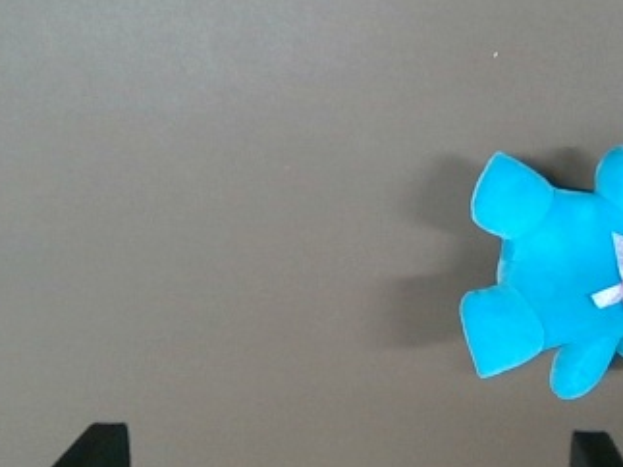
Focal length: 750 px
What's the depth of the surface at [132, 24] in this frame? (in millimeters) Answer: Depth: 540 mm.
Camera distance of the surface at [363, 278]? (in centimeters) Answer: It's about 55.7 cm away.
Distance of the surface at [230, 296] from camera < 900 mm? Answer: Yes
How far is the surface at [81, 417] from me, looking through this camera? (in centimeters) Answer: Maybe 63.8 cm.
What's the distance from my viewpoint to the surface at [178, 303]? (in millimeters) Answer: I'd say 582 mm.
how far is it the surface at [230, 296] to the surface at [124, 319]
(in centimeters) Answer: My estimate is 8.4 cm.
